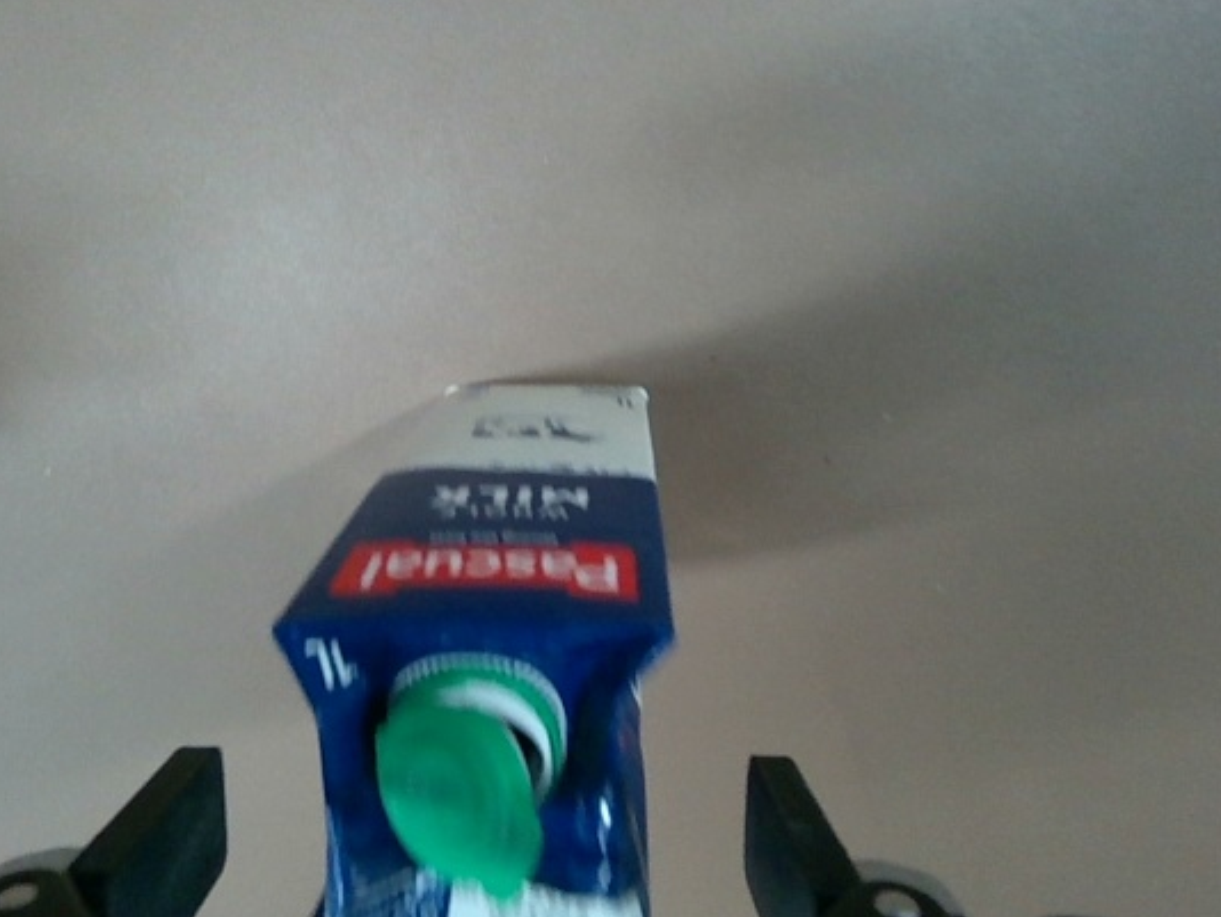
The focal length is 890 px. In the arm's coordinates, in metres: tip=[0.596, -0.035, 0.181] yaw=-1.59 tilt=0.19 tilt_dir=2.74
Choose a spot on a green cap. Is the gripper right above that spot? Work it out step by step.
Green cap: at (460, 785)
Where the gripper would land: (486, 804)
Error right in the image ≈ 0.000 m
Error up in the image ≈ 0.019 m
Image right, in the arm's axes = (cos(yaw), sin(yaw)) = (cos(-1.59), sin(-1.59)) = (-0.019, -1.000)
Image up, in the arm's axes = (-sin(yaw), cos(yaw)) = (1.000, -0.019)
Move = error right · image right + error up · image up = 0.000 · (-0.019, -1.000) + 0.019 · (1.000, -0.019) = (0.019, 0.000) m
New position = tip + move = (0.596, -0.035) + (0.019, 0.000) = (0.615, -0.035) m
Distance to move = √(0.019² + 0.000²) = 0.019 m
Lined up (within 0.02 m)? 0.019 < 0.02, so yes
